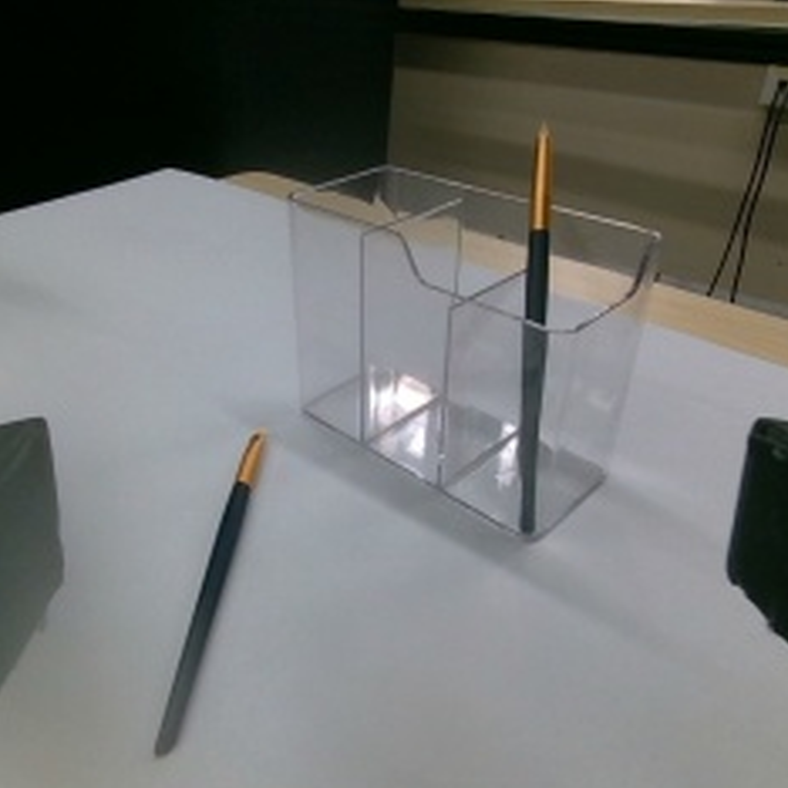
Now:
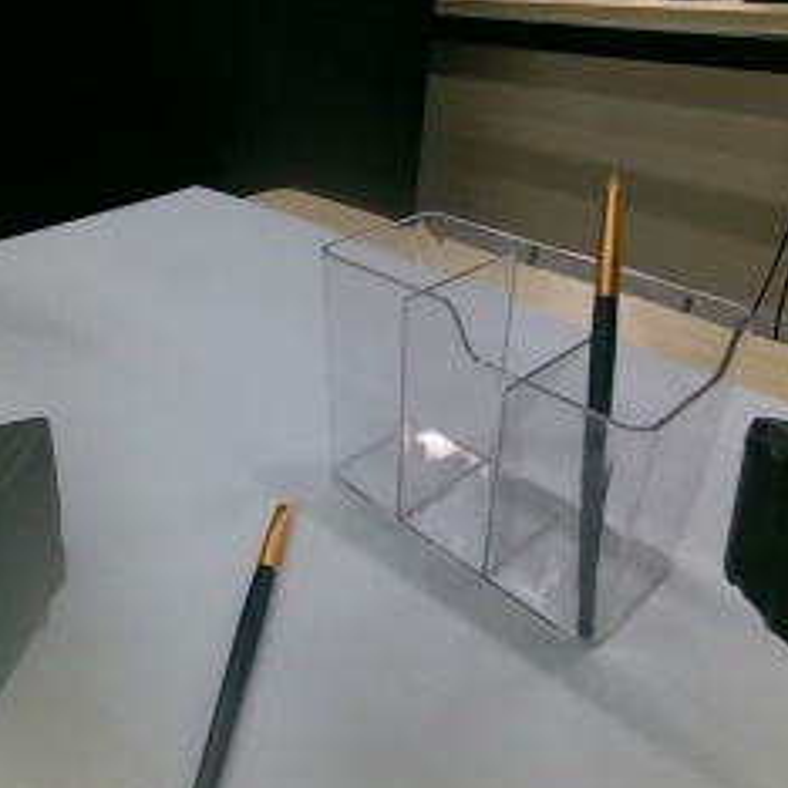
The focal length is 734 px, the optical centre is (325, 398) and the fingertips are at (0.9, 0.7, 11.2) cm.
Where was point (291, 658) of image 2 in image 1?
[265, 559]
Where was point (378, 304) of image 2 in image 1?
[339, 241]
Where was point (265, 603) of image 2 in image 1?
[241, 513]
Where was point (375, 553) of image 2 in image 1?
[341, 474]
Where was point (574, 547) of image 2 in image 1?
[515, 453]
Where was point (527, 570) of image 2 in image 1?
[476, 482]
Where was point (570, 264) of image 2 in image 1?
[511, 212]
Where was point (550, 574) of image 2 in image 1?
[497, 484]
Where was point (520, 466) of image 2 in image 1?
[468, 395]
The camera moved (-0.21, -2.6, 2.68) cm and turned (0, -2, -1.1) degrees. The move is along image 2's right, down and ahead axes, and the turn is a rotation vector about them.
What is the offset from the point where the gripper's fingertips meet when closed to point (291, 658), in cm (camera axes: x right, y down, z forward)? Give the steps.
Same point in image 1: (265, 559)
Lens distortion: small
With the camera's turn undone = (265, 559) rotated by (0, 2, 1.1) degrees = (288, 558)
Disparity in y = 558 - 658 = -100 px
Pixels from centre = 558 - 398 = 160 px
Depth = (focal length × move down - pixels from centre × move ahead) / disparity = (734 × (-2.6) - 160 × 2.68) / (-100) = (-1908.4 - 428.8) / (-100) = -2337.2 / (-100) = 23.4 cm
Right of the camera = (x - centre x) × depth / focal length = (291 - 325) × 23.4 / 734 = -1.1 cm
Down from the camera = (y - centre y) × depth / focal length = (658 - 398) × 23.4 / 734 = 8.3 cm
From the fingertips = (right, down, depth) - fingertips = (-1.1, 8.3, 23.4) - (0.9, 0.7, 11.2) = (-2.0, 7.6, 12.2) cm
Between the fingers? no
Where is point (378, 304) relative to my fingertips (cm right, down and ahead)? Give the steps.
Same point in image 1: (339, 241)
Lens distortion: small
With the camera's turn undone = (339, 241) rotated by (0, 2, 1.1) degrees = (368, 241)
Disparity in y = 241 - 304 = -63 px
Pixels from centre = 241 - 398 = -157 px
Depth = (focal length × move down - pixels from centre × move ahead) / disparity = (734 × (-2.6) - (-157) × 2.68) / (-63) = (-1908.4 - (-420.76)) / (-63) = -1487.64 / (-63) = 23.6 cm
Right of the camera = (x - centre x) × depth / focal length = (378 - 325) × 23.6 / 734 = 1.7 cm
Down from the camera = (y - centre y) × depth / focal length = (304 - 398) × 23.6 / 734 = -3.0 cm
From the fingertips = (right, down, depth) - fingertips = (1.7, -3.0, 23.6) - (0.9, 0.7, 11.2) = (0.8, -3.7, 12.4) cm
Between the fingers? no
